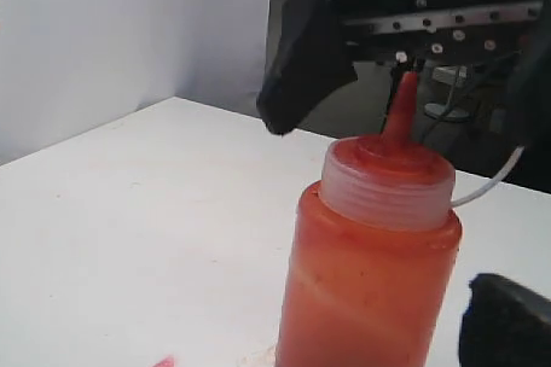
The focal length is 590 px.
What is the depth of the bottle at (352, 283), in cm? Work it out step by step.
Physical span ≈ 6.8 cm
Edge pixels: (288, 273), (442, 298)
Apparent span = √((442 - 288)² + (298 - 273)²) = 156 px
Distance = focal length · physical span / apparent span = 590 · 6.8 / 156 = 25.7 cm
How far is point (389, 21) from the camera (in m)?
0.26
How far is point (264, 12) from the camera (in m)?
0.91
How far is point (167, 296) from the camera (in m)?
0.45
